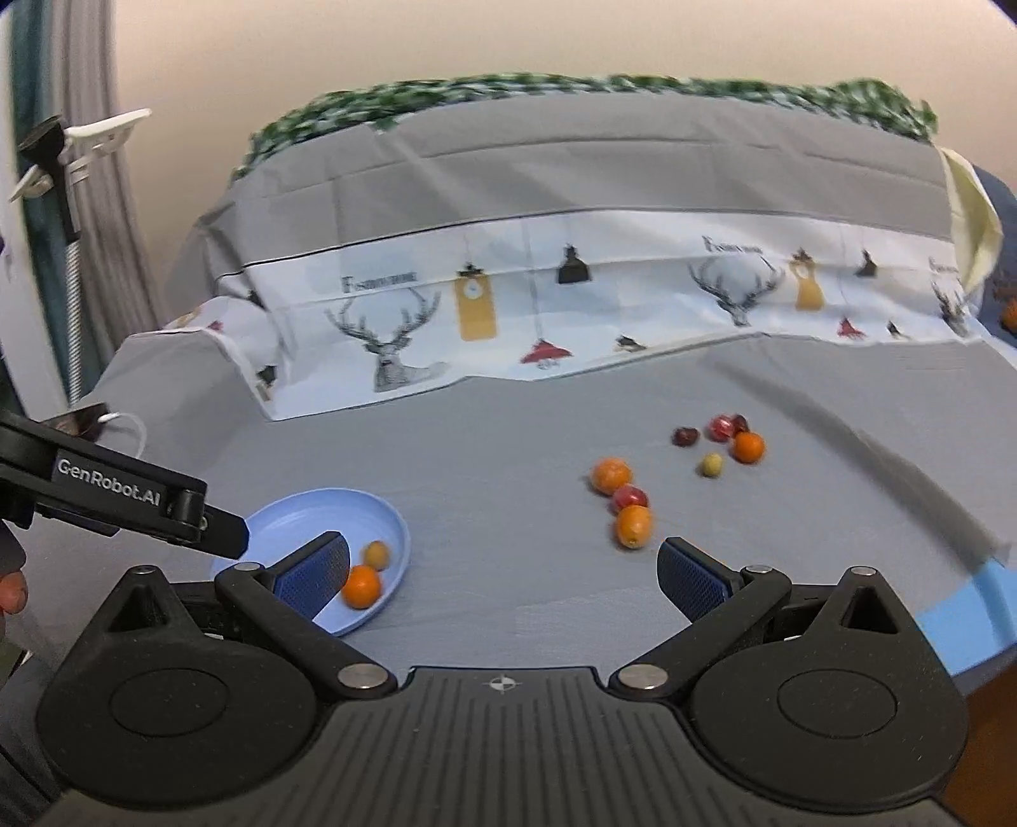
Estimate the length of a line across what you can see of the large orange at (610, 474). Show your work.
True size: about 3.9 cm
Endpoints: (594, 486), (626, 463)
Apparent size = sqrt((626 - 594)^2 + (486 - 463)^2) = 39 px
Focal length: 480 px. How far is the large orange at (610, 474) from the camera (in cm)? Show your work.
Depth = focal length * true size / apparent size = 480 * 3.9 / 39 = 48.0 cm
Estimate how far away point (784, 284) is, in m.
0.709
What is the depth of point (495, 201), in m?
0.693
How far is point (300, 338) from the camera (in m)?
0.720
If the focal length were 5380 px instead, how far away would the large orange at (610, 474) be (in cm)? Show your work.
Depth = focal length * true size / apparent size = 5380 * 3.9 / 39 = 538.0 cm
